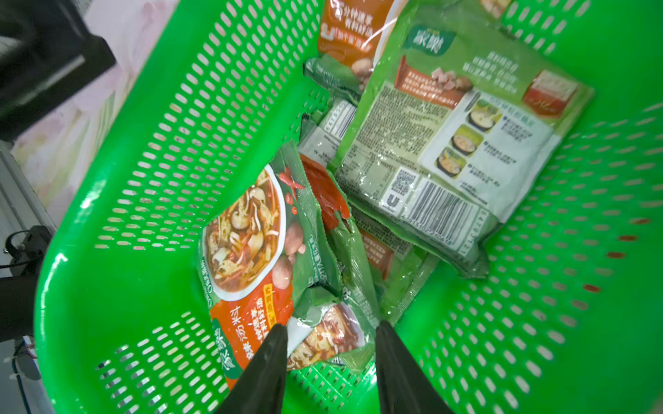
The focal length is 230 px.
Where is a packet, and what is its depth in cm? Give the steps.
Location: (468, 109)
Endpoints: (370, 80), (535, 177)
Size in the image = √((535 − 370)² + (177 − 80)²) = 191 px
Actual size ≈ 12.0 cm
Depth = focal length × actual size ÷ size in the image = 230 × 12.0 ÷ 191 = 14.5 cm
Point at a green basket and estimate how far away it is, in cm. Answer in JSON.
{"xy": [544, 338], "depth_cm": 9.2}
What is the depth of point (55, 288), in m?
0.153
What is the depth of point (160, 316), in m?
0.197
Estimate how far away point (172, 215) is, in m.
0.196
